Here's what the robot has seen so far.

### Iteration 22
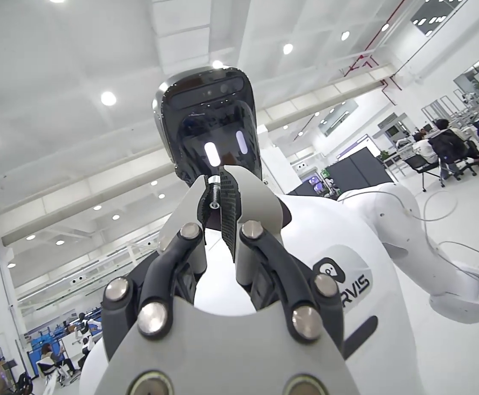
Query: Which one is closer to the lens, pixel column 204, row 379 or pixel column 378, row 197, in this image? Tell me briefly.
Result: Closer: pixel column 204, row 379
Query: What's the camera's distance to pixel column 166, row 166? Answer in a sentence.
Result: It's about 4.21 meters away.
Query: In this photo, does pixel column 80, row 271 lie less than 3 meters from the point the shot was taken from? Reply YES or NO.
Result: NO
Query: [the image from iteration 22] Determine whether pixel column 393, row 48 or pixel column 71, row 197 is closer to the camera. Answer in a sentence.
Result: The nearer one is pixel column 71, row 197.

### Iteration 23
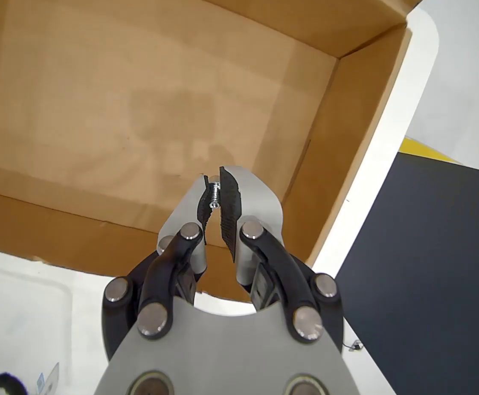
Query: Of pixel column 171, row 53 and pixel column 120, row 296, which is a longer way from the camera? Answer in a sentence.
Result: Pixel column 171, row 53 is more distant.
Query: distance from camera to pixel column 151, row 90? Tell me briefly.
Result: Roughly 0.16 meters.
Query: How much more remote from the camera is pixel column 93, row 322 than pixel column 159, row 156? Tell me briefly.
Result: by 0.06 meters

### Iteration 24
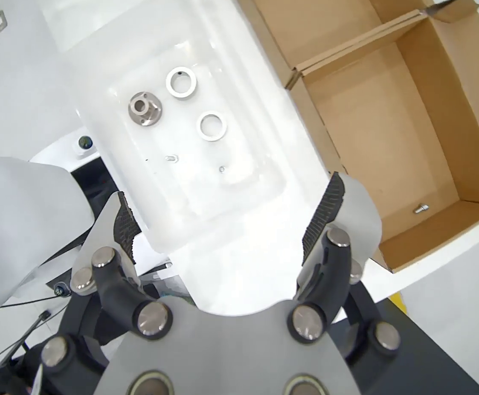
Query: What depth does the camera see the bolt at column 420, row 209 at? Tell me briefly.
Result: About 0.35 meters.
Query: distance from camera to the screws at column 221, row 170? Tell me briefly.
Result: Roughly 0.35 meters from the viewpoint.
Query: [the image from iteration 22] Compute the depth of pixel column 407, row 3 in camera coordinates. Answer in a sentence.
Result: It's roughly 3.72 meters from the lens.
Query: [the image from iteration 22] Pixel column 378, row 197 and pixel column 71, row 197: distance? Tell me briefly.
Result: Estimated: 4.95 meters.
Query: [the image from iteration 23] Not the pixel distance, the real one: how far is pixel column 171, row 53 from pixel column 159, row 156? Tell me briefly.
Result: Roughly 0.08 meters.
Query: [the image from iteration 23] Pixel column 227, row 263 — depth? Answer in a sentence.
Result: The depth is 0.19 meters.
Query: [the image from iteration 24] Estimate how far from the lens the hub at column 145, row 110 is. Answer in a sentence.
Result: It's roughly 0.31 meters from the lens.
